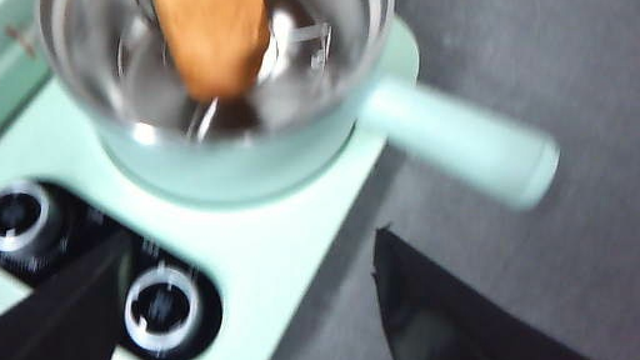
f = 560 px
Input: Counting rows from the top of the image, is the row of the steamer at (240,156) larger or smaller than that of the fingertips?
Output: The row number is smaller for the steamer at (240,156).
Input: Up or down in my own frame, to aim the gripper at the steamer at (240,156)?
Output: Shift down.
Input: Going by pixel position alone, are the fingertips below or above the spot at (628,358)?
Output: In the picture, the fingertips are above the spot at (628,358).
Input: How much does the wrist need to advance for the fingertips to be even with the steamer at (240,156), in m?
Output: About 0.101 m.
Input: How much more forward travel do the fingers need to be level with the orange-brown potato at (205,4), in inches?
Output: 5.7 in along the approach axis.
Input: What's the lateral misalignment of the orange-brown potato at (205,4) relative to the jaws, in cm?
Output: Roughly 2.0 cm left.
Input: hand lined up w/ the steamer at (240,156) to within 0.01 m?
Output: No.
